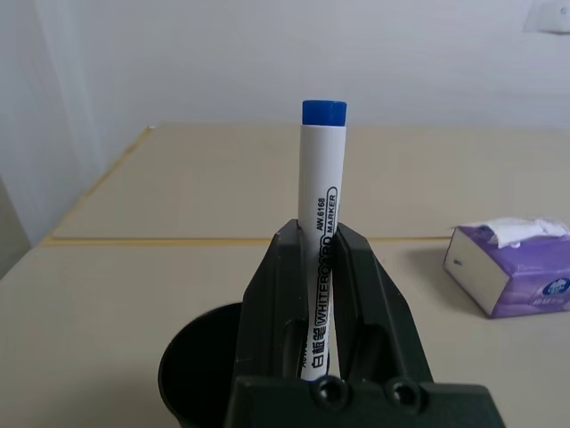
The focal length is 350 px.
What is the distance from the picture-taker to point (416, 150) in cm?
78.1

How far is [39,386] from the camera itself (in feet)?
0.908

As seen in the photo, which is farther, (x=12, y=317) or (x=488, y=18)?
(x=488, y=18)

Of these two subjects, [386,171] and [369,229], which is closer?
[369,229]

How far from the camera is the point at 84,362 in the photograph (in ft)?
0.973

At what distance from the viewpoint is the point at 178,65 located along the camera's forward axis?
92.9cm

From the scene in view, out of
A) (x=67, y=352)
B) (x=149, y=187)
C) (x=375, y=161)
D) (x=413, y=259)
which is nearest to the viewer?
(x=67, y=352)

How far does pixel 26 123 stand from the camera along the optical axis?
0.923 metres

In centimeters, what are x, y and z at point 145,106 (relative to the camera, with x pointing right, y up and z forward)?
(-38.8, 30.5, 97.4)

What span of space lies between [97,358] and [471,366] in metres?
0.330

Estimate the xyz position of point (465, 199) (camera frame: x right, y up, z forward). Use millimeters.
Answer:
(302, 28, 584)

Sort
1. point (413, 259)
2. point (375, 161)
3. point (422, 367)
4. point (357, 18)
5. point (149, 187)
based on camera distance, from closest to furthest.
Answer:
point (422, 367), point (413, 259), point (149, 187), point (375, 161), point (357, 18)

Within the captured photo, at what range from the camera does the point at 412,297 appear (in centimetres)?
38.6

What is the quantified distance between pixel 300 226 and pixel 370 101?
3.221 ft

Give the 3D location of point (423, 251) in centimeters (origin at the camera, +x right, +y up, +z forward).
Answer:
(18.3, -4.7, 46.1)

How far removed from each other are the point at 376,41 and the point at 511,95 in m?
0.467

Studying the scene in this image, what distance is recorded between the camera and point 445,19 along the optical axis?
925 mm

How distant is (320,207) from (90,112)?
1.060 m

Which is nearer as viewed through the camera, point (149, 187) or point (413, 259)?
point (413, 259)

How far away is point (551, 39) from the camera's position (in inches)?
38.87

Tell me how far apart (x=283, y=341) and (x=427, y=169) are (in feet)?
2.241

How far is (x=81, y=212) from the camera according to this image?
0.507 m

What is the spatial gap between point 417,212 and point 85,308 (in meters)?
0.461
